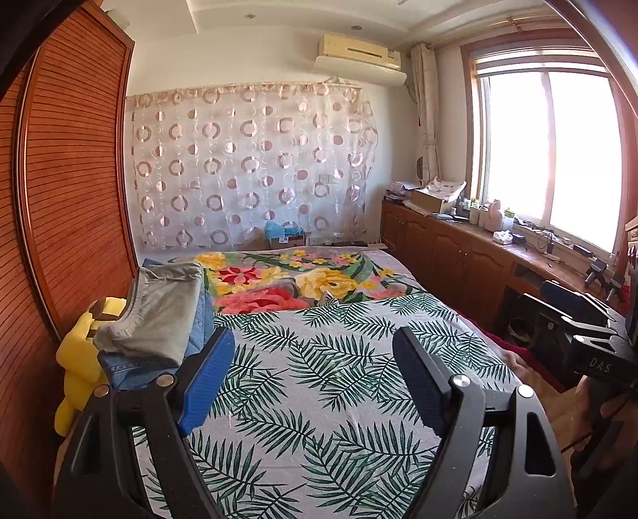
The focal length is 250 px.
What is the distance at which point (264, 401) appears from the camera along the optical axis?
1.048ft

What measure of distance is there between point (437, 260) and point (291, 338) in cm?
155.7

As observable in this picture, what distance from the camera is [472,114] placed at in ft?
4.493

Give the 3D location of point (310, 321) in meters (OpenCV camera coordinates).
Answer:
(-0.006, 0.106, 0.495)

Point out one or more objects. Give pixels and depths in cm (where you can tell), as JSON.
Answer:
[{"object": "yellow plush toy", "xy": [80, 359]}, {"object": "wooden wardrobe", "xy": [68, 192]}, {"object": "leaf-print sheet", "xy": [339, 379], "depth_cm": 36.1}, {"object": "cluttered wooden cabinet", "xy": [479, 256], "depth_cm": 129.4}, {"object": "floral blanket", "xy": [287, 280], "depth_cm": 117.0}]

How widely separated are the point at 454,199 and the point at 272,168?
148.8 centimetres

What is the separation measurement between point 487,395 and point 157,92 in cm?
241.9

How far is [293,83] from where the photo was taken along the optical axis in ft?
5.386

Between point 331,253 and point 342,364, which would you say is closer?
point 342,364

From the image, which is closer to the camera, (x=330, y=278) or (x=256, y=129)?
(x=330, y=278)

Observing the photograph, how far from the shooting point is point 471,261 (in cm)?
135.9

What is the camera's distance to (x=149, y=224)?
70.54 inches

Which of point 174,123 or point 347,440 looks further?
point 174,123

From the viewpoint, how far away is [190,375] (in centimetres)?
7.5

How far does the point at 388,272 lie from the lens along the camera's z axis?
4.194 ft

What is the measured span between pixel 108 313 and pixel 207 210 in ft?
5.065

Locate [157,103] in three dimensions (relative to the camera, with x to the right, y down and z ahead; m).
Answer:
(-1.291, -1.380, 1.400)

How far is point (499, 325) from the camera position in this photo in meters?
1.233
